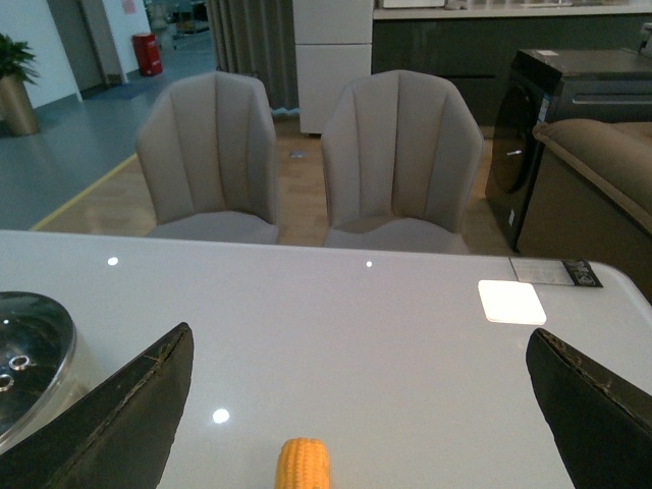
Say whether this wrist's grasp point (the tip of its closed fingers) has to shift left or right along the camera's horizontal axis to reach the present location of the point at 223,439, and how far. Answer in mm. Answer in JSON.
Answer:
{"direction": "left", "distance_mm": 122}

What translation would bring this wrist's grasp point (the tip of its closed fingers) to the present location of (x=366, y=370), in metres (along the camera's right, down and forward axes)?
(0.045, 0.137, 0.434)

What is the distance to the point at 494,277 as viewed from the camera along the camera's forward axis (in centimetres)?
69.7

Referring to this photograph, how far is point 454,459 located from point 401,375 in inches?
4.78

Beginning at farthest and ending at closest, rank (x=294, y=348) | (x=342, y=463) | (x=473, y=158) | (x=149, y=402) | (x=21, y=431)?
(x=473, y=158) > (x=294, y=348) > (x=342, y=463) > (x=21, y=431) > (x=149, y=402)

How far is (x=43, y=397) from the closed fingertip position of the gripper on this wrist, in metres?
0.354

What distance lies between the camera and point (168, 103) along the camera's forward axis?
1.199 m

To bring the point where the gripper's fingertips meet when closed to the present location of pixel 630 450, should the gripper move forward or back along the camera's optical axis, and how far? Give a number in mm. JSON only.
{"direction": "back", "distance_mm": 30}

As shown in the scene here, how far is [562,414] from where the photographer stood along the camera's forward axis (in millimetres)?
87

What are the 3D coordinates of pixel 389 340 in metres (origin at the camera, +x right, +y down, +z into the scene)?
(0.091, 0.131, 0.582)

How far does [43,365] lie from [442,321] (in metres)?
0.506

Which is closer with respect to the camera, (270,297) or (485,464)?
(485,464)

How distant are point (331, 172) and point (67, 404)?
0.927m

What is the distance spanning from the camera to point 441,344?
1.880ft

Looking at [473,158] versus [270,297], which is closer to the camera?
[270,297]

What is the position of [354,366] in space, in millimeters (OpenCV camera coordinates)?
(37, 156, 542)

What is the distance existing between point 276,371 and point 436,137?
85.8cm

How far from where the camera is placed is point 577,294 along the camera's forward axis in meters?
0.657

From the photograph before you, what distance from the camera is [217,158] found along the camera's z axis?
4.256 feet

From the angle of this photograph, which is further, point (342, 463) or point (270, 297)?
point (270, 297)

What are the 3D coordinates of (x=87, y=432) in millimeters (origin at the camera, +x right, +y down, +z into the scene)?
(-39, 30, 65)

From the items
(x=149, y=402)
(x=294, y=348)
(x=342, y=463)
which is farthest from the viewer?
(x=294, y=348)

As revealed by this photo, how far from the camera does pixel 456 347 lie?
567 mm

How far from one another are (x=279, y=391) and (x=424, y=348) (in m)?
0.209

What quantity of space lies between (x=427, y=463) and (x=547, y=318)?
321 millimetres

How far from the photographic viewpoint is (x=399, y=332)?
1.954ft

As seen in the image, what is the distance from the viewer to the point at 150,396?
0.079 metres
